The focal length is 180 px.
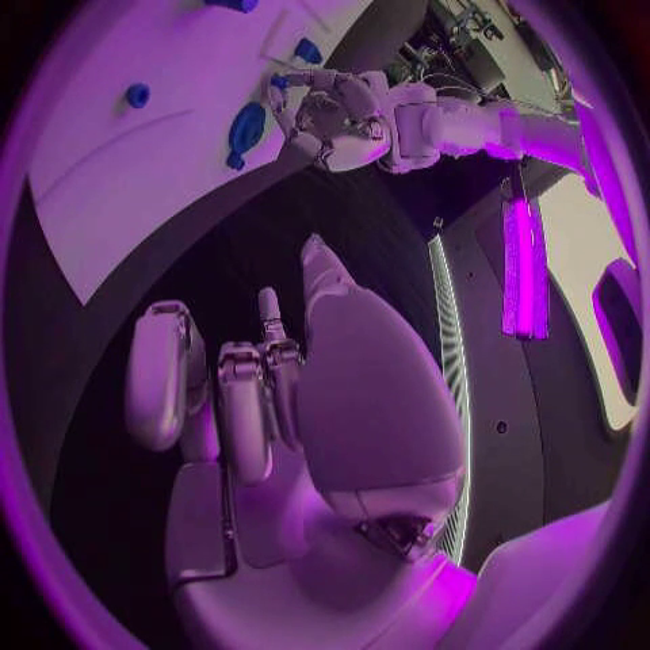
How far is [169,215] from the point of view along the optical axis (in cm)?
16.4

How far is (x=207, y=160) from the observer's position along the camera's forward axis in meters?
0.166

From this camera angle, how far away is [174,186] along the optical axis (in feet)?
0.464

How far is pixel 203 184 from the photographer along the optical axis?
0.191m

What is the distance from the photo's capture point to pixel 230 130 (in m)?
0.160

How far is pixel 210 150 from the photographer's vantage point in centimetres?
15.8

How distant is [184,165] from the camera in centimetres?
13.8

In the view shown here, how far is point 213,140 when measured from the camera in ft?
0.488

